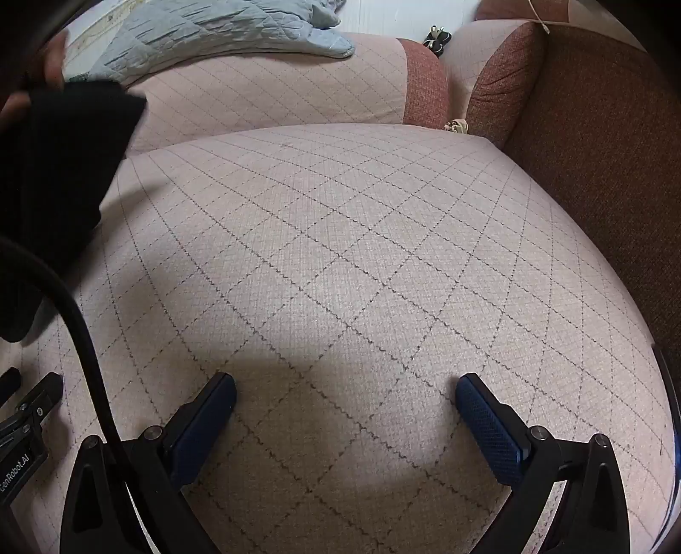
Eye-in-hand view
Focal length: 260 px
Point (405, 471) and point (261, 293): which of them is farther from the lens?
I'd go with point (261, 293).
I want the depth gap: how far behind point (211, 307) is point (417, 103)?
Point (417, 103) sits 10.0 in further back.
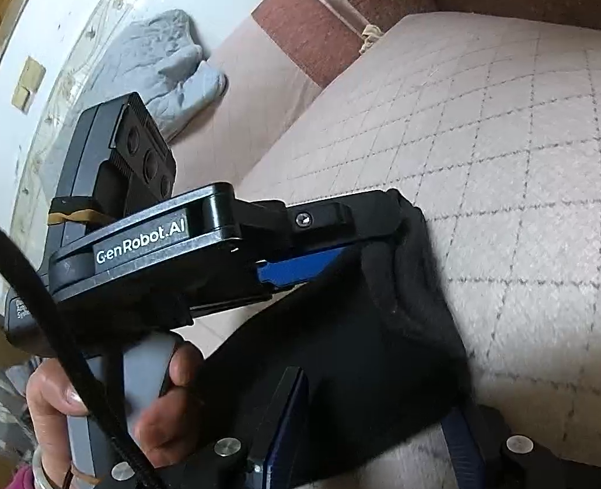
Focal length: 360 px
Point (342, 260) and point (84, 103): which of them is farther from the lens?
I'd go with point (84, 103).
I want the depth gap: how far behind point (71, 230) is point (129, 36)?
Point (129, 36) sits 21.9 in further back.
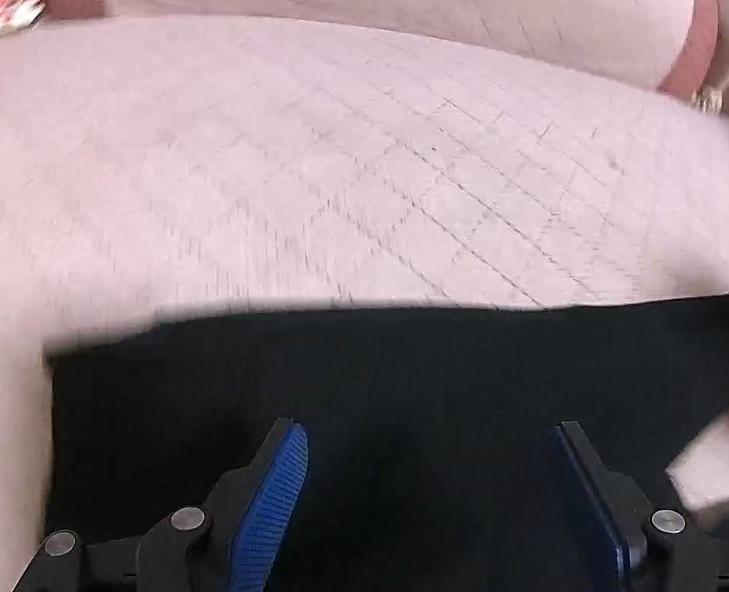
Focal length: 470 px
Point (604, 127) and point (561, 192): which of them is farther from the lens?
I'd go with point (604, 127).
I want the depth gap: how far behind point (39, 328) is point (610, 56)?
Point (610, 56) sits 10.0 in further back.
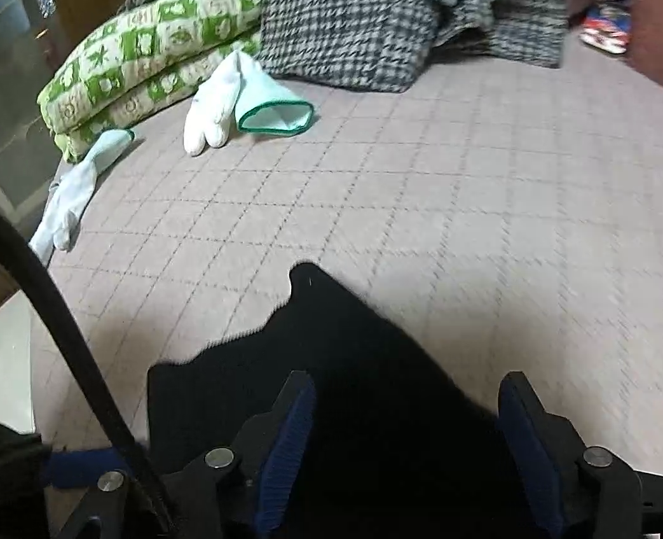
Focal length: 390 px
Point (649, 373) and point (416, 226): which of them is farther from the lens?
I'd go with point (416, 226).
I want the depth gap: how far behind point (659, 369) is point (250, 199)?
Point (250, 199) sits 5.3 in further back.
